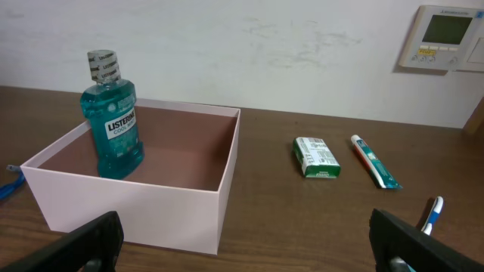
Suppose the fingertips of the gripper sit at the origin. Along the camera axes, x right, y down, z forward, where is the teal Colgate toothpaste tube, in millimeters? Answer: (231, 33, 300)
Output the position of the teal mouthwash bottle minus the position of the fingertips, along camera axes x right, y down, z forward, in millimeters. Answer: (-158, -78, 199)
